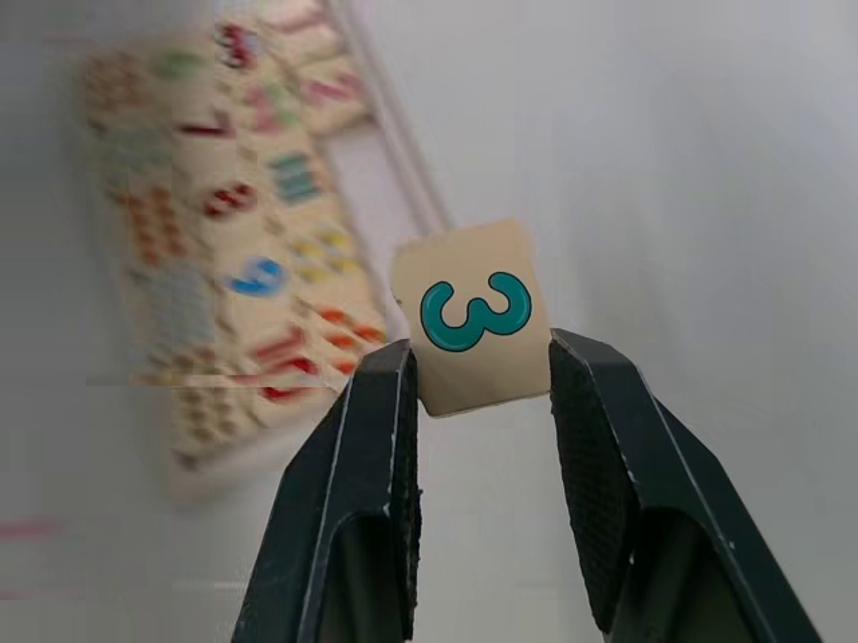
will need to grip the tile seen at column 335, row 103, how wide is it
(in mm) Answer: I'd put it at 27 mm.
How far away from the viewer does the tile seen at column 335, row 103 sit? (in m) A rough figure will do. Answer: 0.23 m from the camera.
